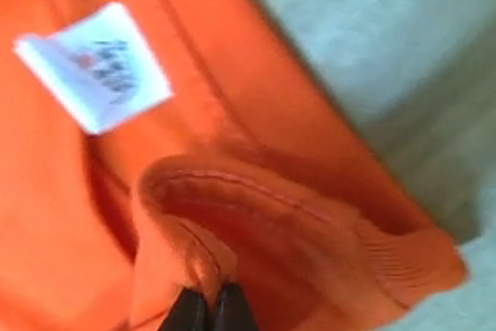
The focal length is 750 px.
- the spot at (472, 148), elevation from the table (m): 0.000
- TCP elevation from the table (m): 0.039
